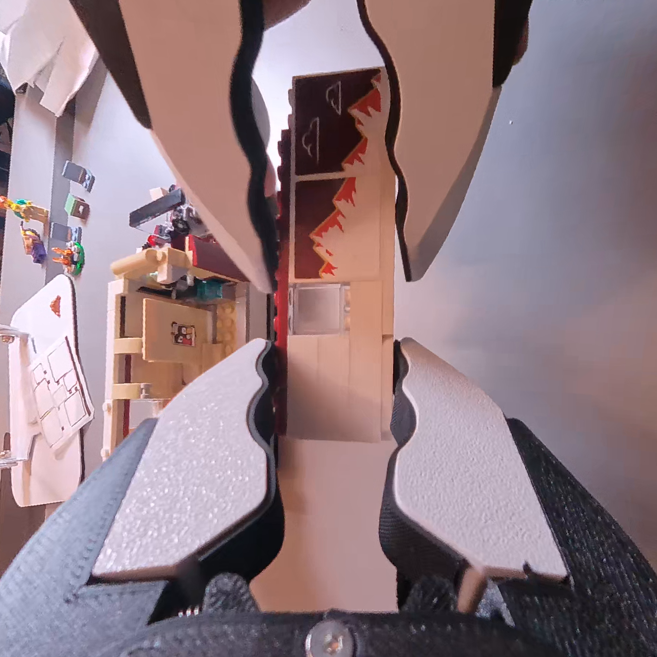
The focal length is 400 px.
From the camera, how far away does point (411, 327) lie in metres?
0.191

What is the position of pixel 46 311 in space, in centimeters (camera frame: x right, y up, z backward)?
(-30.1, 1.5, -43.4)

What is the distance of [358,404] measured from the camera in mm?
118

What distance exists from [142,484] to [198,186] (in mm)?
79

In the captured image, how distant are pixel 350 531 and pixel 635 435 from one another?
13.0 cm

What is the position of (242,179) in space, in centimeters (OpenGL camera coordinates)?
(-2.3, 3.9, -11.2)

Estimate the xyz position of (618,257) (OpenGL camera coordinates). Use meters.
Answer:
(0.105, 0.025, -0.147)

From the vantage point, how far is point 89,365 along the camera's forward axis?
37.4 cm

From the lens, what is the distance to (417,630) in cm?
4.7

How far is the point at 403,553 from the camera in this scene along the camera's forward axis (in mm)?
69

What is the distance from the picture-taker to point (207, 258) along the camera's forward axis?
20.5 centimetres

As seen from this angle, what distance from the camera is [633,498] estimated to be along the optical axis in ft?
0.430

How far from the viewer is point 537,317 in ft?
0.521

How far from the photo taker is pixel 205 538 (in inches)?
2.48

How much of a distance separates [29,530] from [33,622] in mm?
493
